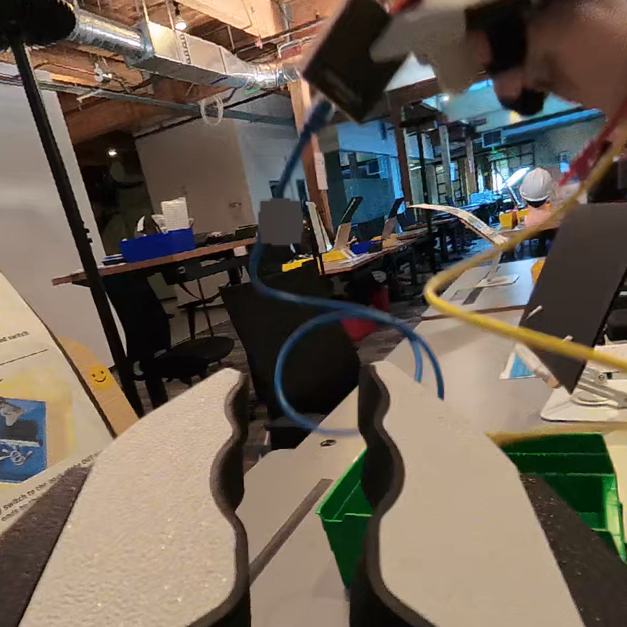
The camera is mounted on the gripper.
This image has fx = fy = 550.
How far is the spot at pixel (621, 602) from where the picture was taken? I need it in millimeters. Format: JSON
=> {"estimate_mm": 66}
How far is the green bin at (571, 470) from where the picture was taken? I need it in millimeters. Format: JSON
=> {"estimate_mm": 635}
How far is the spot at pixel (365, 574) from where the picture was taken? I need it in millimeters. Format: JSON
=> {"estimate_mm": 72}
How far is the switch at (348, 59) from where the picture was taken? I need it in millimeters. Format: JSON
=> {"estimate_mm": 360}
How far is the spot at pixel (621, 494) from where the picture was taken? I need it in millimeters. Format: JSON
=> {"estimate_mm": 667}
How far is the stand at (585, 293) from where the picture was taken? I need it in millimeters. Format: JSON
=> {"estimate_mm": 924}
